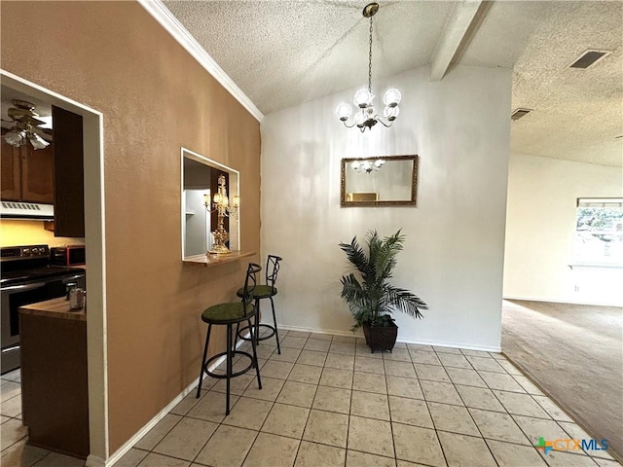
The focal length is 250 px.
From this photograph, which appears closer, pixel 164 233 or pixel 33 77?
pixel 33 77

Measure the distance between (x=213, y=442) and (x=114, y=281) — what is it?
1.21 metres

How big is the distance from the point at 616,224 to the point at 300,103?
6558 mm

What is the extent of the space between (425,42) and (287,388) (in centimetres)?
366

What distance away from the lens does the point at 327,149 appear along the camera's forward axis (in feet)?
11.0

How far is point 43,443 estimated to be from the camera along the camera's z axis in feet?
5.31

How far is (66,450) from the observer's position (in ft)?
5.17

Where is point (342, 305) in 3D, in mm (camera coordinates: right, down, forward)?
(412, 961, 3416)

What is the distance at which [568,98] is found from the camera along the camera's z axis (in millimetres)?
3023

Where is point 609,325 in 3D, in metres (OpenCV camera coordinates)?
(4.59, 1.41, 3.91)

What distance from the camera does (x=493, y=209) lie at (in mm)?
2969

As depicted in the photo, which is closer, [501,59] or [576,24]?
[576,24]

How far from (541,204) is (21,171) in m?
8.20

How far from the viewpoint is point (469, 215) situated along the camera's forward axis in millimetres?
3029

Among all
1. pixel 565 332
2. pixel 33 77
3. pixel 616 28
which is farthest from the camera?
pixel 565 332

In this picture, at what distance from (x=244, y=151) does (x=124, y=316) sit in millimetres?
2202

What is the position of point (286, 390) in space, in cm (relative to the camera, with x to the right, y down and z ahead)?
(-22, 136, 221)

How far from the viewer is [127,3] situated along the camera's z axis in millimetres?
1511

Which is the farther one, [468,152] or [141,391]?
[468,152]

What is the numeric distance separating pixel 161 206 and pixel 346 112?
68.9 inches

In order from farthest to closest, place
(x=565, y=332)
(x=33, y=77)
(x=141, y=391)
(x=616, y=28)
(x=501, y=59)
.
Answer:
(x=565, y=332) > (x=501, y=59) > (x=616, y=28) > (x=141, y=391) > (x=33, y=77)

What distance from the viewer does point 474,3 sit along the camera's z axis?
2.02 m

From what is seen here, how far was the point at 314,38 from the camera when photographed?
230 cm
